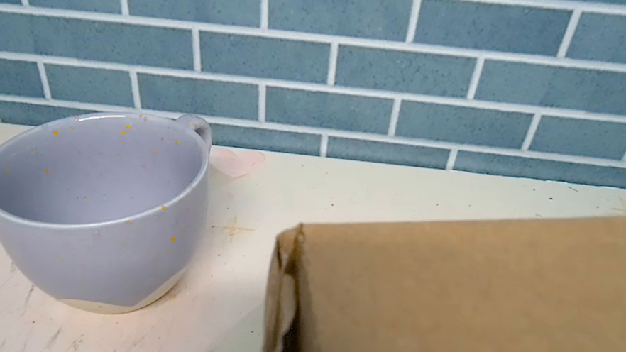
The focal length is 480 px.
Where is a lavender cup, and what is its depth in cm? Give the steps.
Pixel: (89, 188)
Edge pixels: (89, 309), (94, 114)
Span in pixels = √((94 - 89)² + (309 - 114)²) = 195 px
Actual span ≈ 12.3 cm
Depth = focal length · actual span / span in pixels = 480 · 12.3 / 195 = 30.3 cm
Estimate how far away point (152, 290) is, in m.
0.27
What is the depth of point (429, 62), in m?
0.42
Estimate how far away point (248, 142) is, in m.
0.49
